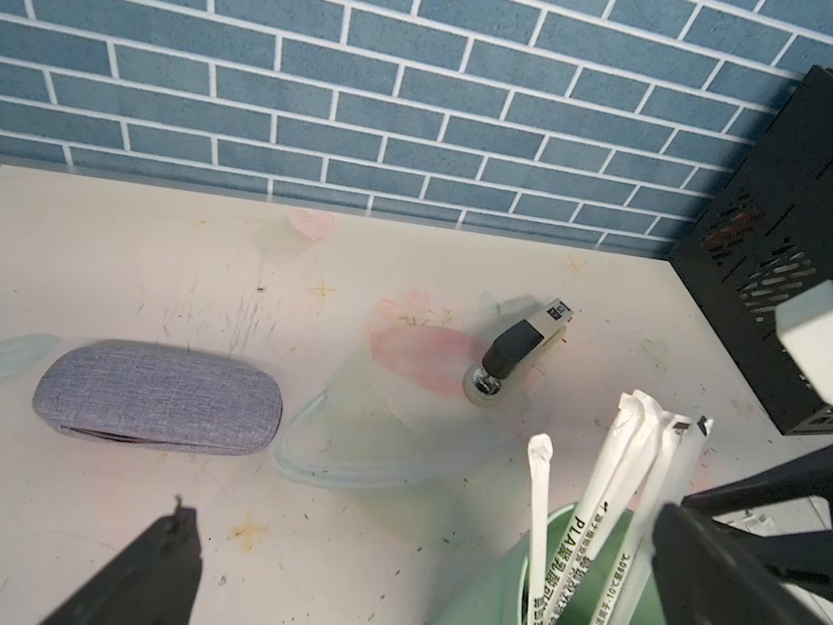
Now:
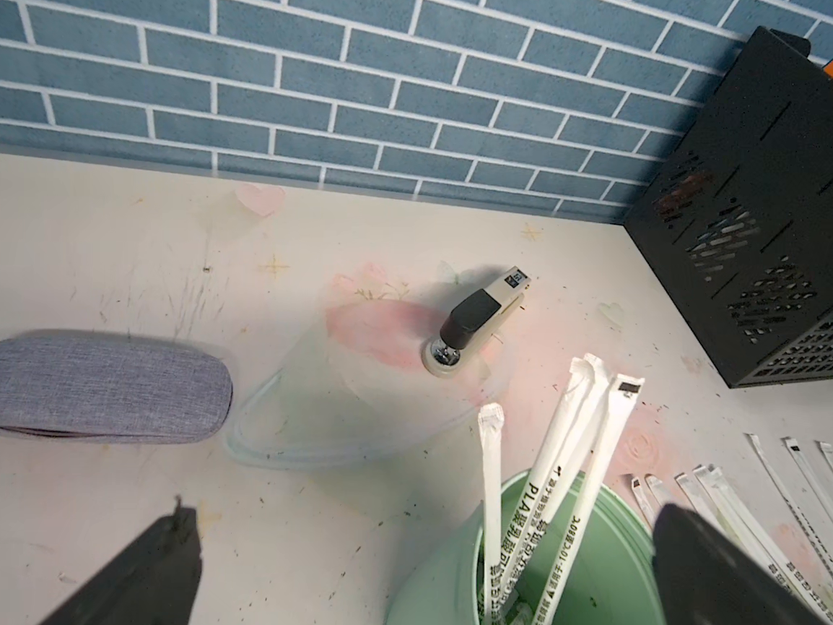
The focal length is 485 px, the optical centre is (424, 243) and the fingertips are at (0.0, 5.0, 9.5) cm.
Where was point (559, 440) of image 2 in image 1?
[607, 476]
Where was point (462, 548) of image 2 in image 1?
[506, 578]
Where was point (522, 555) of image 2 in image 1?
[565, 591]
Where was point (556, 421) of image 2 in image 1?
[603, 457]
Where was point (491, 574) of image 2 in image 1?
[535, 606]
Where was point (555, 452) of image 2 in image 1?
[602, 488]
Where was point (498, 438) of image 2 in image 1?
[546, 469]
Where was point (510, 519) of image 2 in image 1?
[555, 552]
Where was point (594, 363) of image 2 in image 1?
[643, 400]
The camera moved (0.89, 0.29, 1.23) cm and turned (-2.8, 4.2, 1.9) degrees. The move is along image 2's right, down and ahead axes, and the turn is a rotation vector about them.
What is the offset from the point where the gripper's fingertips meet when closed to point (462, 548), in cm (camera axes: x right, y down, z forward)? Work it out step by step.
Match in image 1: (506, 578)
Lens distortion: small
Corrected for the turn = (506, 578) rotated by (2.8, -4.2, -1.9) degrees = (478, 539)
Parallax in x = 478 - 462 = 16 px
Pixels from centre = 478 - 424 = 54 px
Depth = (focal length * move right - pixels from centre * move ahead) / parallax = (485 * 0.89 - 54 * 1.23) / 16 = (431.65 - 66.42) / 16 = 365.23 / 16 = 22.8 cm
Right of the camera ~ 1.8 cm
Down from the camera ~ 13.3 cm
Offset = (right, down, depth) - fingertips = (1.8, 13.3, 22.8) - (0.0, 5.0, 9.5) = (1.8, 8.3, 13.3) cm
Would closing now pinch that exact spot? no
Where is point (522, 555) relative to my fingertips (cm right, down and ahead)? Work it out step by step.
Match in image 1: (565, 591)
Lens distortion: small
Corrected for the turn = (565, 591) rotated by (2.8, -4.2, -1.9) degrees = (534, 546)
Parallax in x = 534 - 522 = 12 px
Pixels from centre = 534 - 424 = 110 px
Depth = (focal length * move right - pixels from centre * move ahead) / parallax = (485 * 0.89 - 110 * 1.23) / 12 = (431.65 - 135.3) / 12 = 296.35 / 12 = 24.7 cm
Right of the camera ~ 5.1 cm
Down from the camera ~ 14.8 cm
Offset = (right, down, depth) - fingertips = (5.1, 14.8, 24.7) - (0.0, 5.0, 9.5) = (5.1, 9.8, 15.2) cm
Would closing now pinch that exact spot? no
